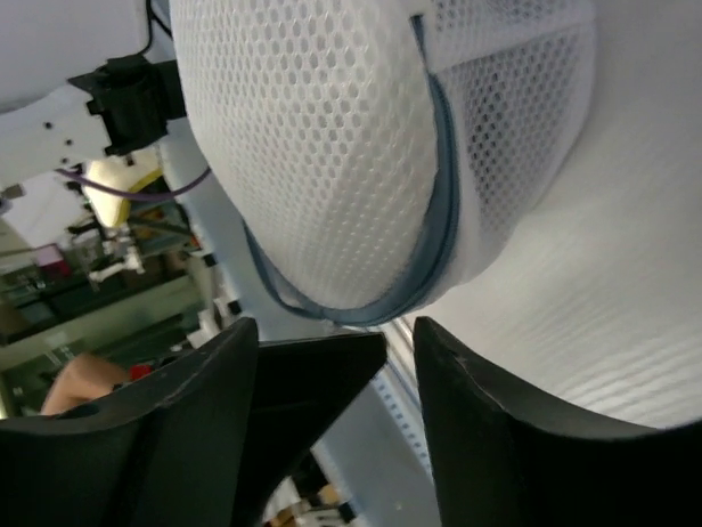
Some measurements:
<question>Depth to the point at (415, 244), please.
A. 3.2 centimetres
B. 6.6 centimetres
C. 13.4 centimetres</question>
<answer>C.</answer>
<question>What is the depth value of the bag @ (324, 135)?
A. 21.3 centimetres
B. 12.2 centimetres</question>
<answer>B.</answer>
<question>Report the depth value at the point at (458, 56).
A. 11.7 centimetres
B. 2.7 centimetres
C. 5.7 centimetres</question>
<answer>A.</answer>
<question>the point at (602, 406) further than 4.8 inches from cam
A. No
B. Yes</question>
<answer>B.</answer>
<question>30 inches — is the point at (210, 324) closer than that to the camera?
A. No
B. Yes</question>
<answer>A.</answer>
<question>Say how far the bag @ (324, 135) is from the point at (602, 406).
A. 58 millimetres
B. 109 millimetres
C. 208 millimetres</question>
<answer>C.</answer>
